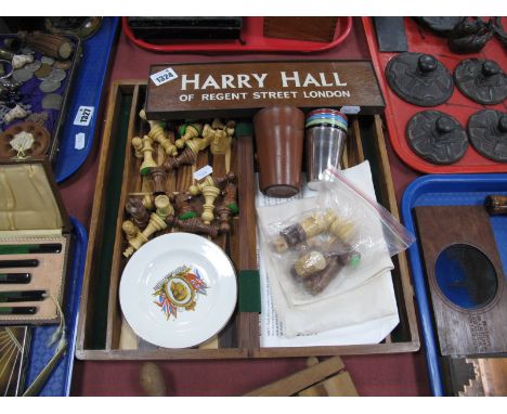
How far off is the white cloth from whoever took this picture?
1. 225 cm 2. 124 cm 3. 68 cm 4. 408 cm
3
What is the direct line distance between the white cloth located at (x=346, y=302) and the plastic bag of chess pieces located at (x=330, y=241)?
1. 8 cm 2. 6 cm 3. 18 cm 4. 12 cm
1
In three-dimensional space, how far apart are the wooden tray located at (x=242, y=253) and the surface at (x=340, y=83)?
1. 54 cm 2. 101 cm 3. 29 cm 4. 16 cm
3
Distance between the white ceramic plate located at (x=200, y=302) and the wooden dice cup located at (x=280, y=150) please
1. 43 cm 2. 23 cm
2
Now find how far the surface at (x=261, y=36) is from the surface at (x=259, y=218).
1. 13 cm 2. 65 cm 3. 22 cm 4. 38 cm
4
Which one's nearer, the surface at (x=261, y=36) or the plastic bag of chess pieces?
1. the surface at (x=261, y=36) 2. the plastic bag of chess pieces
2
